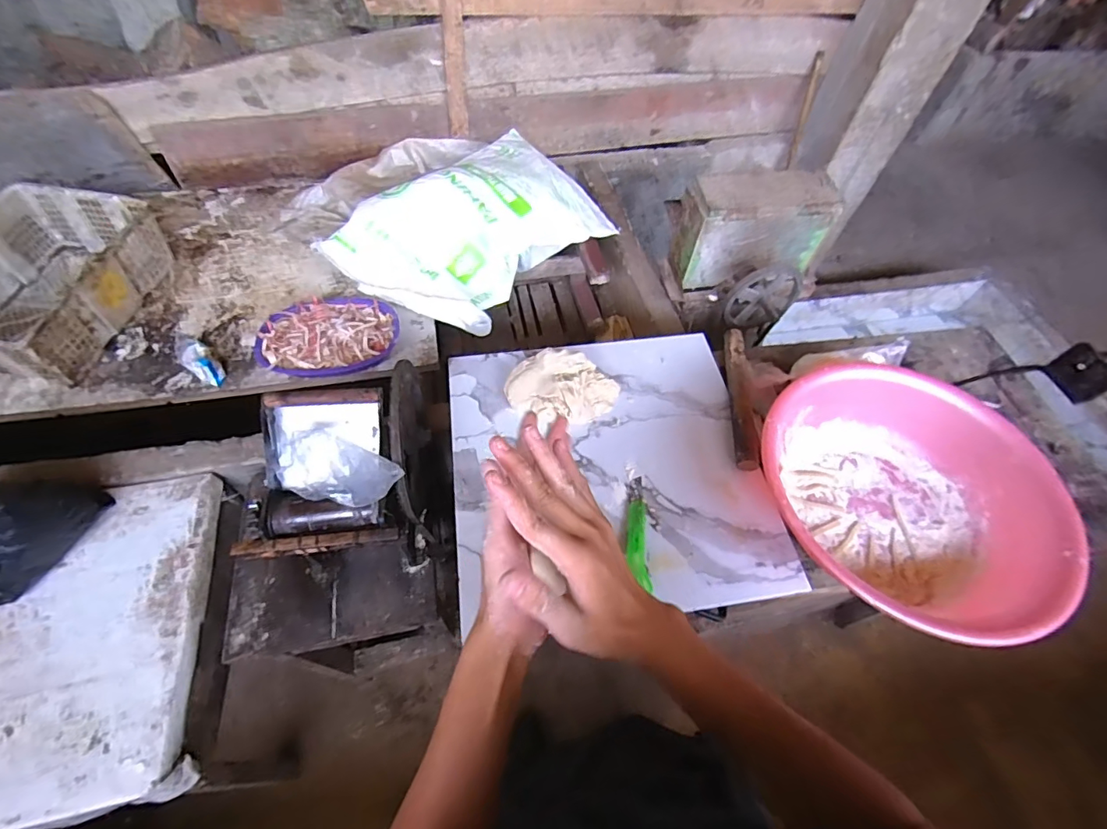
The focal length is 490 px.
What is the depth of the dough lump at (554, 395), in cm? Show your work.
Edge pixels: (523, 360), (594, 421)
Physical size ≈ 16.2 cm
Size in pixels = sqrt((594 - 523)^2 + (421 - 360)^2) = 94 px
Distance = focal length * physical size / size in pixels = 490 * 16.2 / 94 = 84.4 cm
